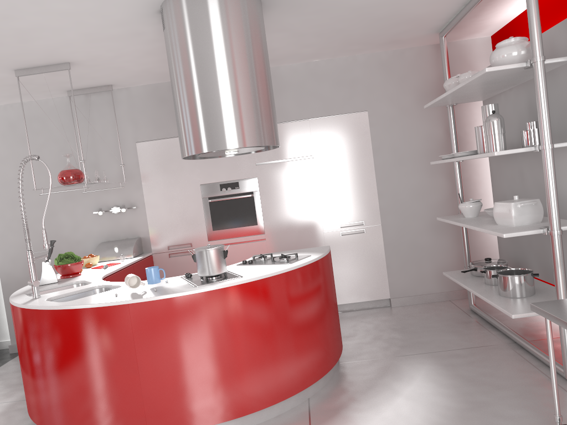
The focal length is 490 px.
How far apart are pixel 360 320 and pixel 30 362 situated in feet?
9.46

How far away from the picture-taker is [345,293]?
510 centimetres

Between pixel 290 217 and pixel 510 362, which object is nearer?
pixel 510 362

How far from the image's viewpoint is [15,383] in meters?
4.25

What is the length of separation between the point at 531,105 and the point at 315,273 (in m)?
2.05

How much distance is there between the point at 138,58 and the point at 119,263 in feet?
5.96

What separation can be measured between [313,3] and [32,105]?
3304mm

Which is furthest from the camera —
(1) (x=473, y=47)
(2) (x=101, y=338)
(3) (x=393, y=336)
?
(1) (x=473, y=47)

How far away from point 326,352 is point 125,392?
1.32 metres

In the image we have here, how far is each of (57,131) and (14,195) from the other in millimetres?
811

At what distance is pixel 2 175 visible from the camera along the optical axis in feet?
16.8

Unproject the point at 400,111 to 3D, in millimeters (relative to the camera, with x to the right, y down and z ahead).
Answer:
(1179, -1022, 4968)

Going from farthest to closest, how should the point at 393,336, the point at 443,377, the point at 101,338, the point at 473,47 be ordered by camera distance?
the point at 473,47, the point at 393,336, the point at 443,377, the point at 101,338

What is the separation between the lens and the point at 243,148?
3017 mm

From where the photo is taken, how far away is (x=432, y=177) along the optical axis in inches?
197

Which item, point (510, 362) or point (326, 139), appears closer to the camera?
point (510, 362)

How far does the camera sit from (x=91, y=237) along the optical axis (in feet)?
16.9

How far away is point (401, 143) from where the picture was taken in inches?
196

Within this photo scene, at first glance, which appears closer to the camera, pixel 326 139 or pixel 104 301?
pixel 104 301

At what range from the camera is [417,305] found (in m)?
5.01

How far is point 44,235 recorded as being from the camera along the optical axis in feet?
10.4

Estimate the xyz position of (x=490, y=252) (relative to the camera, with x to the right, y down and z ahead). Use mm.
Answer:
(2117, 405, 5026)

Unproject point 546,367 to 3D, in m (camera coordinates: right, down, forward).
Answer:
(1.71, 1.01, 3.19)
